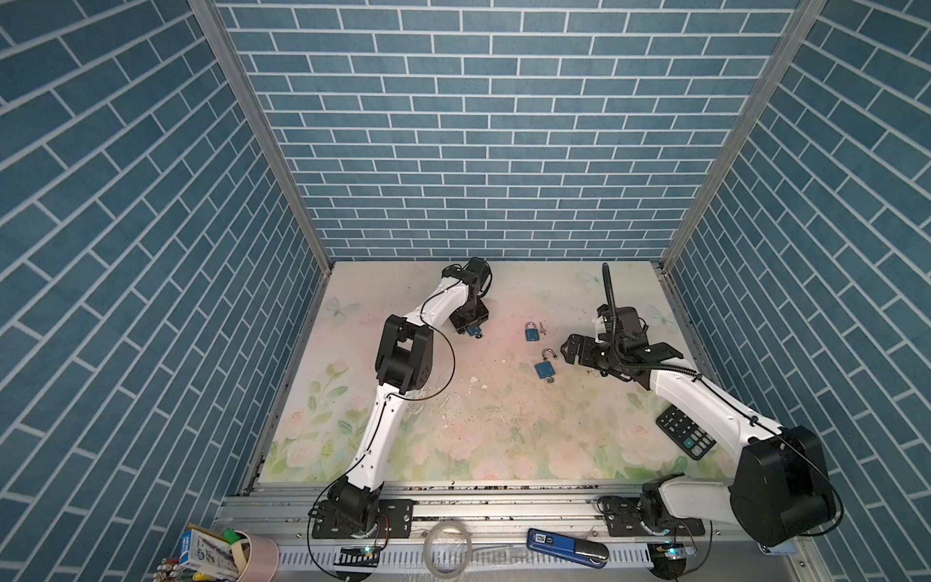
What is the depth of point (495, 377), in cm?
96.9
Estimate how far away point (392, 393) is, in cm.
66.4
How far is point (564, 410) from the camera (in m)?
0.910
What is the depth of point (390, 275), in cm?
121.4
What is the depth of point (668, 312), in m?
1.119
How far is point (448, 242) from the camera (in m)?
1.204
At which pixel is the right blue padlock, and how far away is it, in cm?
(545, 369), 97.3 cm
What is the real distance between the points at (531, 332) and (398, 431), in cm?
45.2
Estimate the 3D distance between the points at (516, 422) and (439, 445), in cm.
19.6
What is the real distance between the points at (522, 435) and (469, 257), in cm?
63.4
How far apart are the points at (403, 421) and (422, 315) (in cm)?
35.5
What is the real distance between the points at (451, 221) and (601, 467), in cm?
80.0
